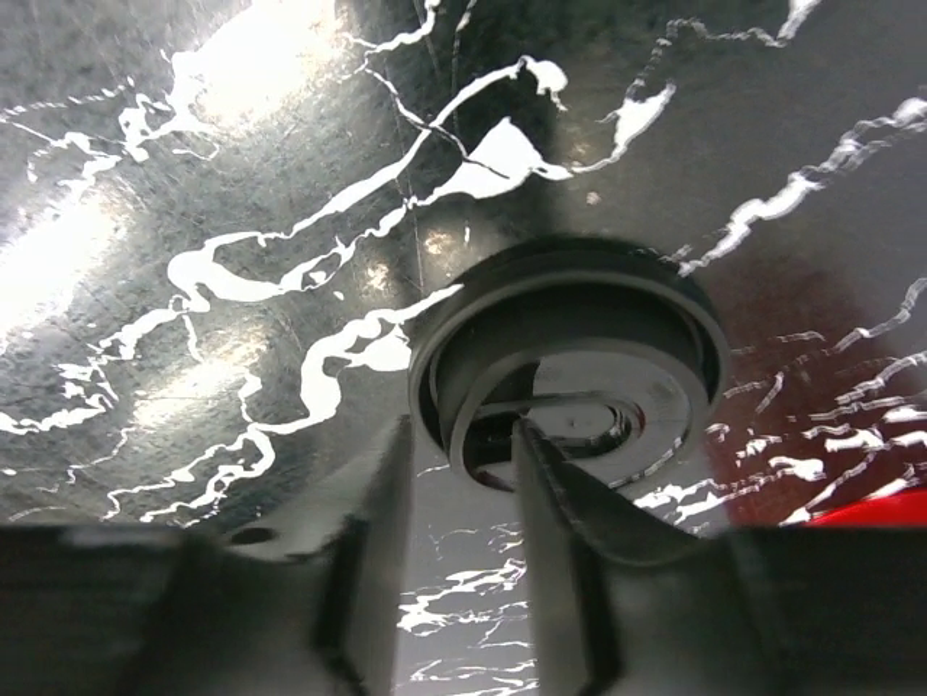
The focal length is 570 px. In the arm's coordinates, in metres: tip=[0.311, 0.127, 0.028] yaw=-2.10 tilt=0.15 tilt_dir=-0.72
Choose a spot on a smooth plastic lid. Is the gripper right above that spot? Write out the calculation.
Smooth plastic lid: at (639, 379)
Where the gripper would land: (462, 428)
Error right in the image ≈ 0.043 m
Error up in the image ≈ 0.015 m
Image right, in the arm's axes = (cos(yaw), sin(yaw)) = (cos(-2.10), sin(-2.10)) = (-0.505, -0.863)
Image up, in the arm's axes = (-sin(yaw), cos(yaw)) = (0.863, -0.505)
Move = error right × image right + error up × image up = 0.043 × (-0.505, -0.863) + 0.015 × (0.863, -0.505) = (-0.009, -0.045) m
New position = tip + move = (0.311, 0.127) + (-0.009, -0.045) = (0.302, 0.082) m
Length of the move = √((-0.009)² + (-0.045)²) = 0.046 m
Lined up (within 0.02 m)? 0.046 ≥ 0.02, so no
